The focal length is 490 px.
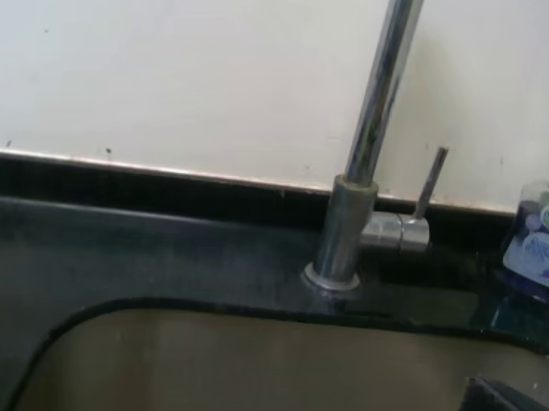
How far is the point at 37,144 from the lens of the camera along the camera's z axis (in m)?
0.520

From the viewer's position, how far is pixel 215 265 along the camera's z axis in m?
0.405

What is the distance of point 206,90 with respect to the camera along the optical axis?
1.674 feet

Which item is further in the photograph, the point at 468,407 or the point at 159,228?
the point at 159,228

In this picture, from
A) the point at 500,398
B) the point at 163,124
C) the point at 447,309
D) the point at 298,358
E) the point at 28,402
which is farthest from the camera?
the point at 163,124

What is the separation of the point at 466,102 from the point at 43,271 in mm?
435

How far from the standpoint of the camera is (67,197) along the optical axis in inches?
18.63

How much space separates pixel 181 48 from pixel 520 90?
344 mm

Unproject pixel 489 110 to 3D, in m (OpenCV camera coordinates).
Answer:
(0.218, -0.097, 0.521)

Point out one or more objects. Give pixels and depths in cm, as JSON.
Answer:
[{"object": "tap", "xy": [382, 113], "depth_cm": 40.3}]

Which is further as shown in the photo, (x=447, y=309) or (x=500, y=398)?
(x=447, y=309)

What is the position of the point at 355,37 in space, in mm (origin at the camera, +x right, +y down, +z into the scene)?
(78, -165, 489)

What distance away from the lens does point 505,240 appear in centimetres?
51.6

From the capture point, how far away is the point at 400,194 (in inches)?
21.85

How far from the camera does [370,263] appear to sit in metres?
0.456

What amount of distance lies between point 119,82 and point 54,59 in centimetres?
7.0

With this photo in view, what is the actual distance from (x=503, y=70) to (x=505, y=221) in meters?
0.155

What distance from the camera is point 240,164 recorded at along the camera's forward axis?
53.7 cm
